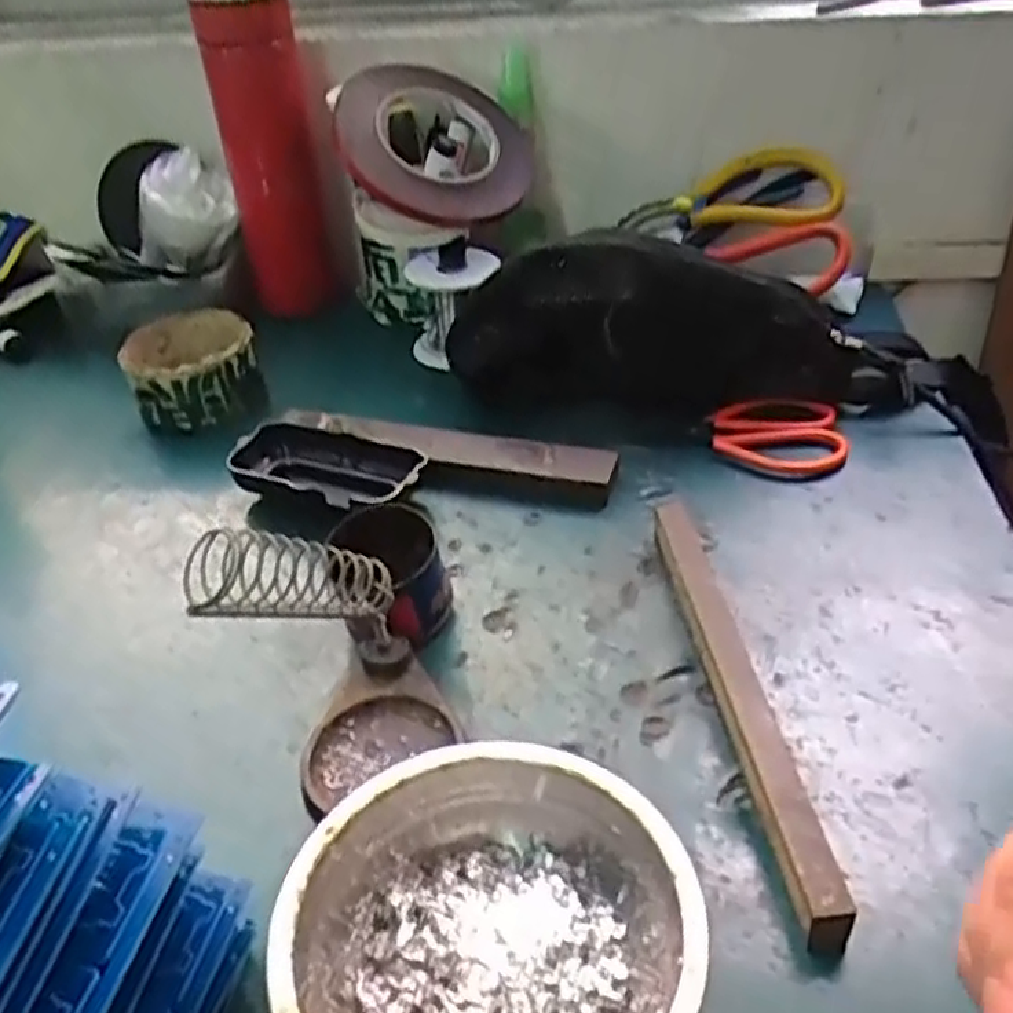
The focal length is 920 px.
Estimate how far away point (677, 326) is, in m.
0.529
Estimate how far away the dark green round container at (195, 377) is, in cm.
60.0
